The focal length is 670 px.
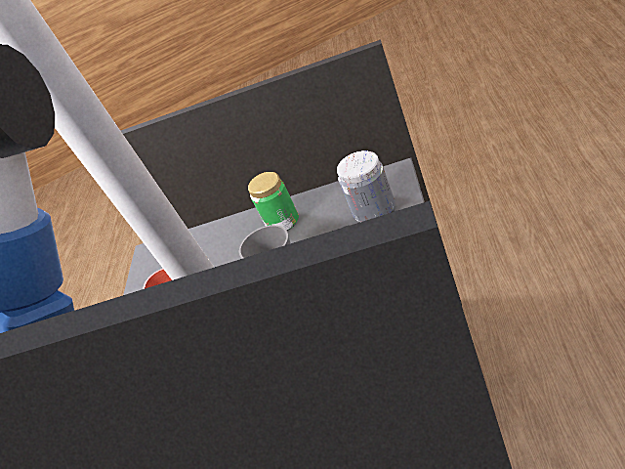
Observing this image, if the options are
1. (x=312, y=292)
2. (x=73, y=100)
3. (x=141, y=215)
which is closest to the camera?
(x=312, y=292)

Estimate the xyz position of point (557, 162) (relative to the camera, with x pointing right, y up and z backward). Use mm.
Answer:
(784, 230, -2115)

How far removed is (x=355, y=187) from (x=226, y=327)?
30.75 inches

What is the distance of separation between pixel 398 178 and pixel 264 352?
2.973 ft

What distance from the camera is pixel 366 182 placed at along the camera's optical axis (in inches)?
43.05

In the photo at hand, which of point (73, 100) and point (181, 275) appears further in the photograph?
point (181, 275)

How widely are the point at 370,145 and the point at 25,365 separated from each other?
120.3 centimetres

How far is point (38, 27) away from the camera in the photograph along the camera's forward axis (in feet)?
1.876

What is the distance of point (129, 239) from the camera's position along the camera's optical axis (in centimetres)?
266.3

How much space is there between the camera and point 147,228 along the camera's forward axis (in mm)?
712

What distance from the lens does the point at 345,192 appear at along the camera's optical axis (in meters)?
1.126

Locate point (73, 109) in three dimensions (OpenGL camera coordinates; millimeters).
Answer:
(-216, 113, -613)

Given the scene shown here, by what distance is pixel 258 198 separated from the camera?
1.174 metres

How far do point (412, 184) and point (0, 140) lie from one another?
88.6 cm

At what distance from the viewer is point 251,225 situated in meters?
1.272

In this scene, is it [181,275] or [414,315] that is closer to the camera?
[414,315]

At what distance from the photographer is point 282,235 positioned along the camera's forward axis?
1097 millimetres
